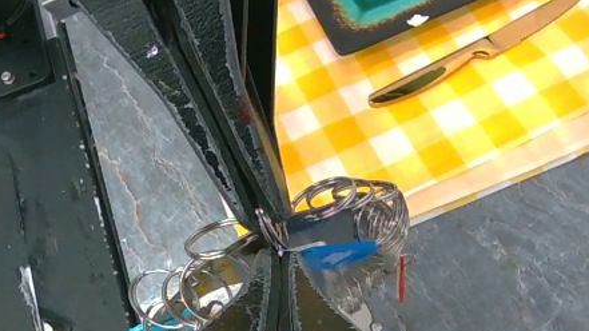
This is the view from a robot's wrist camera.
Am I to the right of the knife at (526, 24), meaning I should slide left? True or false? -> false
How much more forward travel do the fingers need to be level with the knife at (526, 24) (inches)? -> 11.5
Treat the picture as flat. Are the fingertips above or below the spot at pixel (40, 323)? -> above
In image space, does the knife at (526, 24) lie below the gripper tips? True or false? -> false
